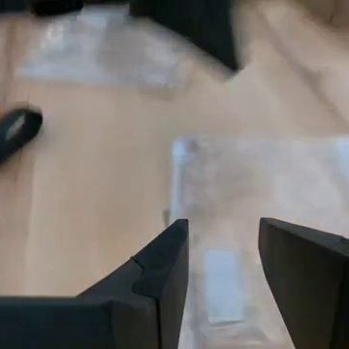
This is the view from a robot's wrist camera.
depth at the point at x=42, y=151:
25.9 cm
the bag at x=270, y=184 camera depth:
23.5 cm
measured depth of the point at x=253, y=187:
23.3 cm
depth of the point at x=185, y=146:
26.0 cm
the point at x=265, y=84 depth:
31.1 cm
the point at x=291, y=39 range from camera:
36.7 cm
the point at x=288, y=141 z-depth:
26.2 cm
